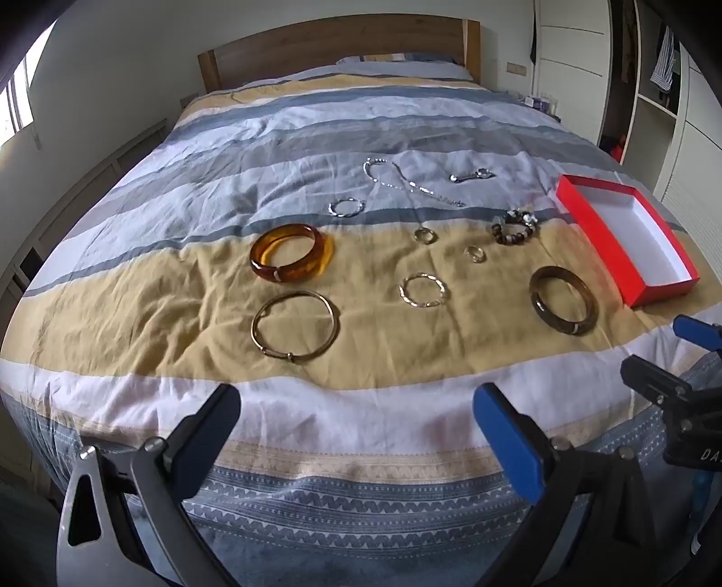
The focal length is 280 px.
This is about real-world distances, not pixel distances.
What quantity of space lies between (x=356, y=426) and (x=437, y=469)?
5.8cm

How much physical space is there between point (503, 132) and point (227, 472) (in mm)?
708

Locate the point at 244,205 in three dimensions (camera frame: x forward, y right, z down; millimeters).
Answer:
(339, -154, -134)

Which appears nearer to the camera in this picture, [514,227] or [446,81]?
[514,227]

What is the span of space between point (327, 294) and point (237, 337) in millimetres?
85

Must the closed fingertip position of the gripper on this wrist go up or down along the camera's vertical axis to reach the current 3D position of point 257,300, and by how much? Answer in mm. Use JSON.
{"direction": "up", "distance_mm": 38}

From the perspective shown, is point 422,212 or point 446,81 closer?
point 422,212

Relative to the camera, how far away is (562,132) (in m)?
0.516

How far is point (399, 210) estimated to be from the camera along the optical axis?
0.985 feet

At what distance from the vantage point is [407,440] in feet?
0.498

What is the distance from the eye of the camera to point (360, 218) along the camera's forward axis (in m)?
0.295

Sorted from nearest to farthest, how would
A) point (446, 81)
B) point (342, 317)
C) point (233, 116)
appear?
point (342, 317), point (233, 116), point (446, 81)

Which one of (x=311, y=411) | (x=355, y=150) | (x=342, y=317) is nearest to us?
(x=311, y=411)

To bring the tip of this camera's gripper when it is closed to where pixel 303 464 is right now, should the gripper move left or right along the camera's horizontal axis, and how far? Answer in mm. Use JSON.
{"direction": "left", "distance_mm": 32}

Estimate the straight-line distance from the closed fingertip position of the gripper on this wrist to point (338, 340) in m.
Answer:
0.077

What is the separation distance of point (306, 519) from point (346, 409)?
7.5 cm

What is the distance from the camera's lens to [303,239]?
11.01 inches

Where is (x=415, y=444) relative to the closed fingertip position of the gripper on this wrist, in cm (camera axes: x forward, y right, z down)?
(1.9, 3.5, 5.0)

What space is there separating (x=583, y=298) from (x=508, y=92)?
2.099 m

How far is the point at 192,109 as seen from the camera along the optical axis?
3.439ft

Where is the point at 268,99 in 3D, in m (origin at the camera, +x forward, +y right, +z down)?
(1.024, -0.434, -0.994)

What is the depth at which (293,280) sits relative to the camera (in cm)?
24.7

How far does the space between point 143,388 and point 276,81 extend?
1.616 meters

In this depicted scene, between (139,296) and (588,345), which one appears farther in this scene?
(139,296)

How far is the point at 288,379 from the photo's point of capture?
181mm

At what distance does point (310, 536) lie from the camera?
0.102 meters

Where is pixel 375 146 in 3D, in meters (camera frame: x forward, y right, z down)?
(0.436, 0.032, -0.281)
